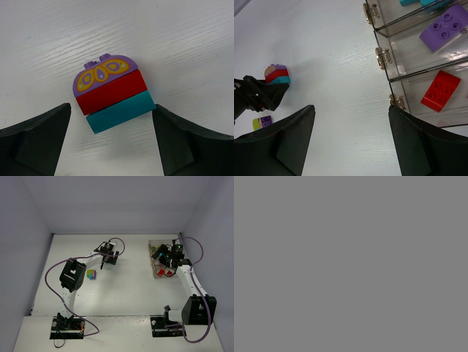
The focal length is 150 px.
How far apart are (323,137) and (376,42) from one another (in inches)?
10.24

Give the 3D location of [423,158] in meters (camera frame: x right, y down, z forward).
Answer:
(0.036, 0.035, 0.076)

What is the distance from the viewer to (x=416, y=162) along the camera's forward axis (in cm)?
8.4

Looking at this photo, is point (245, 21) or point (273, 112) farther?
point (245, 21)

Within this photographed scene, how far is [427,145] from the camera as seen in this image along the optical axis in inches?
2.80

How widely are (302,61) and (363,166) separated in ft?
0.960

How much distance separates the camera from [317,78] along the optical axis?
37.8 centimetres

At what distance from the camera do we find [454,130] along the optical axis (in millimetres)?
243

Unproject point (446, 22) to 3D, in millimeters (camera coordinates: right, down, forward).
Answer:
(126, -86, 200)

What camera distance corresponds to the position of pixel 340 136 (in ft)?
1.183

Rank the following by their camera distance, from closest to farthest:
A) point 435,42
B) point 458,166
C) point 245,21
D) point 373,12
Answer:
point 458,166, point 435,42, point 373,12, point 245,21

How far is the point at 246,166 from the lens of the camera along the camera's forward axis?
59 millimetres

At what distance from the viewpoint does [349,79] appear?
1.089 feet

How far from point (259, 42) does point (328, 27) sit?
0.283 m

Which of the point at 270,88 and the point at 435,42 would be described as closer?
the point at 435,42

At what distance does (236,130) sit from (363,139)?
596mm

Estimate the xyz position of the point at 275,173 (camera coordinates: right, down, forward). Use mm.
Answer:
(-38, 43, 77)

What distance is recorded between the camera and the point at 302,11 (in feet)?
1.252

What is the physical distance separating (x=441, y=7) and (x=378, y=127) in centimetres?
22.8

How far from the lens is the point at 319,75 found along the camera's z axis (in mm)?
374

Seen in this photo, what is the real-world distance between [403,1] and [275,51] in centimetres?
37.4

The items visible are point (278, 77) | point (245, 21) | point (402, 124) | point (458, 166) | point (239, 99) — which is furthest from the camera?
point (245, 21)

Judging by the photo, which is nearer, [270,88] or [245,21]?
[270,88]
